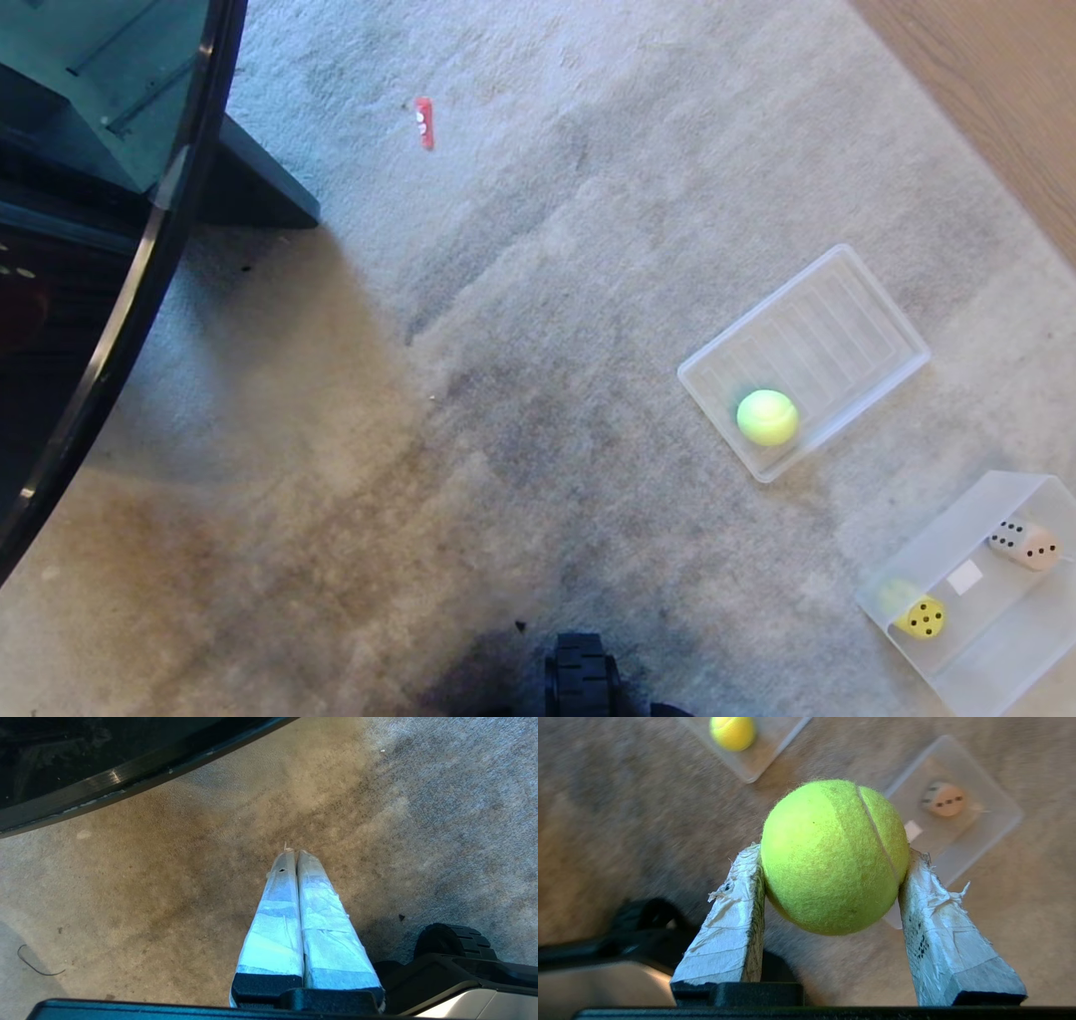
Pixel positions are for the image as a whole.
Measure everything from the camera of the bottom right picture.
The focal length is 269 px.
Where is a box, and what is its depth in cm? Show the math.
Position in the image: (996, 826)
Edge pixels: (910, 766), (986, 850)
Span in the image = √((986 - 910)² + (850 - 766)²) = 113 px
True span ≈ 18.4 cm
Distance = focal length · true span / span in the image = 269 · 18.4 / 113 = 43.8 cm
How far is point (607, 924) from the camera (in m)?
0.569
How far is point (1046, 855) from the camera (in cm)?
49.2
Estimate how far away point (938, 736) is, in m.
0.441
